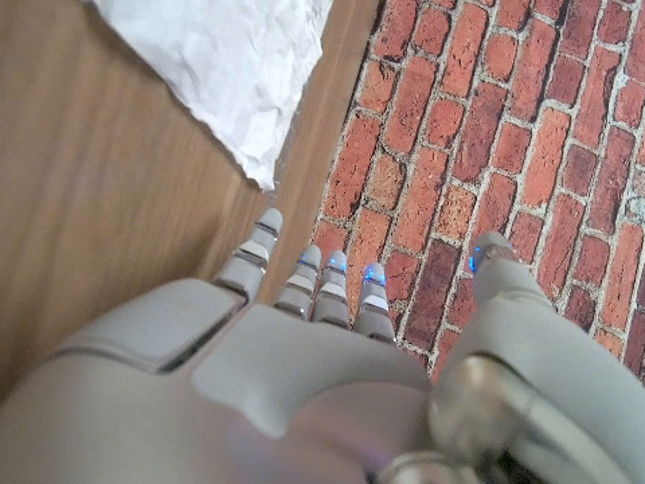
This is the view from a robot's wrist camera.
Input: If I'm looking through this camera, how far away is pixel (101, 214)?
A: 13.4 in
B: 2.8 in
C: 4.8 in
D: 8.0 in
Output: C: 4.8 in
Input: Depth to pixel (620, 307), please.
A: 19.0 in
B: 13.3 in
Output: A: 19.0 in
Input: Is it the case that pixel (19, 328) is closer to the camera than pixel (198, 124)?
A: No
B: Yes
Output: B: Yes
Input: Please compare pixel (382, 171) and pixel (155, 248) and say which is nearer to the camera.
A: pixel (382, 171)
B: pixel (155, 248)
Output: B: pixel (155, 248)
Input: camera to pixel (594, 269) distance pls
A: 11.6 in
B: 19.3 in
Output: B: 19.3 in
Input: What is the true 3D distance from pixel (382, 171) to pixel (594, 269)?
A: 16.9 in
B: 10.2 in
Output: A: 16.9 in
